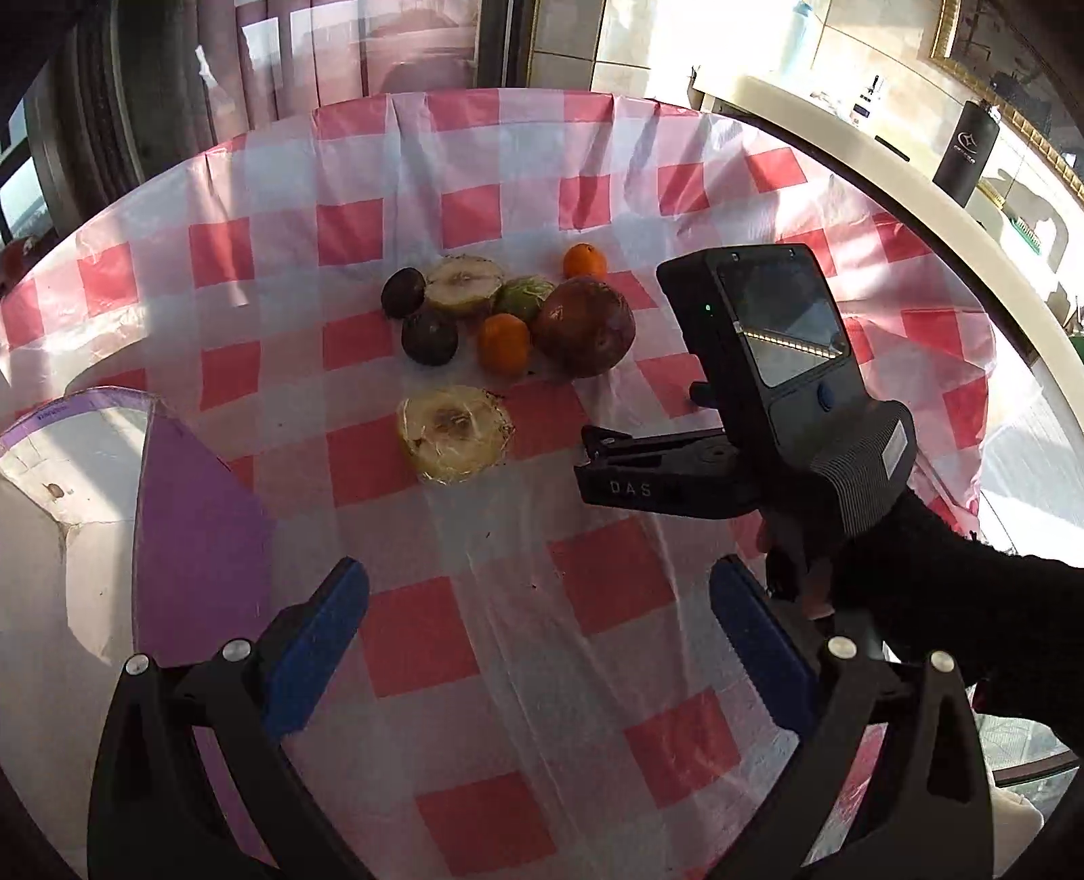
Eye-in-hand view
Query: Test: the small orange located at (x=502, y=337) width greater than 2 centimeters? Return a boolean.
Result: true
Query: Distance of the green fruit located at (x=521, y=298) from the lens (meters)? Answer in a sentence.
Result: Along the camera's viewing axis, the green fruit located at (x=521, y=298) is 0.288 meters out.
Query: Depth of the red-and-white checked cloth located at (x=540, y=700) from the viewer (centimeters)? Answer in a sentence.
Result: The red-and-white checked cloth located at (x=540, y=700) has a depth from the camera of 18.1 centimeters.
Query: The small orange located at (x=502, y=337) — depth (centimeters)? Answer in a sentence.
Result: From the viewpoint of this photo, the small orange located at (x=502, y=337) is 25.8 centimeters away.
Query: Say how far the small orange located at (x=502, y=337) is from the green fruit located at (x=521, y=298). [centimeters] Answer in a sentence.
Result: The small orange located at (x=502, y=337) and the green fruit located at (x=521, y=298) are 5.0 centimeters apart.
